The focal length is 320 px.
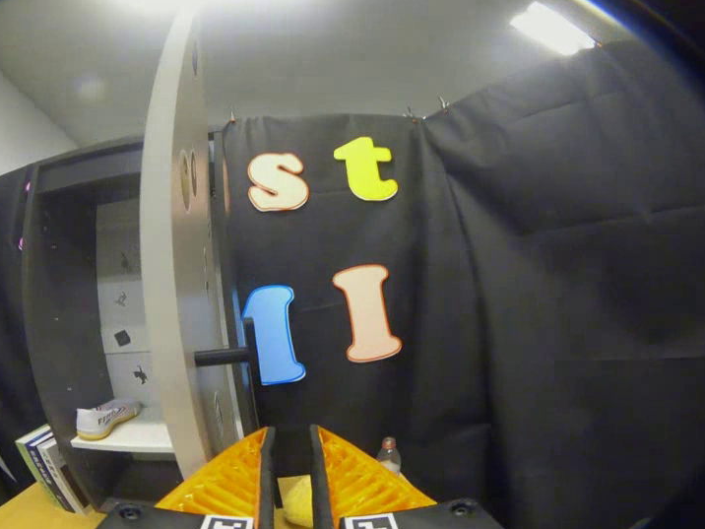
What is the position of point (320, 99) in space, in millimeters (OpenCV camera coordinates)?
(-105, -869, 1287)

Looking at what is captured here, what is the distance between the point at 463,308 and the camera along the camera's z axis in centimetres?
80.8

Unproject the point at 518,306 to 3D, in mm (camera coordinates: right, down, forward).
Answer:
(438, 110, 759)

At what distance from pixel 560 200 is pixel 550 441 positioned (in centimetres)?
73.7

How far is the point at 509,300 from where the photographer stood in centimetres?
76.9

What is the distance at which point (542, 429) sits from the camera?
65.3 centimetres

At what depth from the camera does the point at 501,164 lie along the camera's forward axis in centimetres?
80.7

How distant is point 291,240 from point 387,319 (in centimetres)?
32.3

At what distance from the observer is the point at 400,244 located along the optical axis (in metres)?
0.834

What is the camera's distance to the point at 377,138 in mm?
878

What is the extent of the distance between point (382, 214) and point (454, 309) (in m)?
0.337

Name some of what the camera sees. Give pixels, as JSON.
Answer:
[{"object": "pale shelf", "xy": [129, 439]}]

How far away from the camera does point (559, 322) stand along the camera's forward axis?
0.709 m

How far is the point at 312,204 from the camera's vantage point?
0.798 metres

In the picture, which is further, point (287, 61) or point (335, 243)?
point (287, 61)

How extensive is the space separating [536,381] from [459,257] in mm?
434

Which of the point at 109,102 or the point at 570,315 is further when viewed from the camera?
the point at 109,102

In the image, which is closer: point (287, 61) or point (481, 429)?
point (481, 429)
